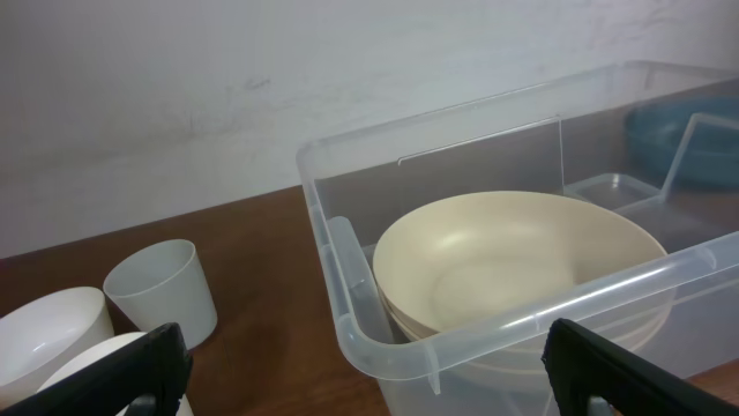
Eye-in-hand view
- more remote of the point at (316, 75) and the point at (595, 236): point at (316, 75)
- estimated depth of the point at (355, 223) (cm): 40
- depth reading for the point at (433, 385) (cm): 16
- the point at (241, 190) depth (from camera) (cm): 60
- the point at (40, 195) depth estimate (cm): 55
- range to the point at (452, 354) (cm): 15
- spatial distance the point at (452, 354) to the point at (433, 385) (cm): 2
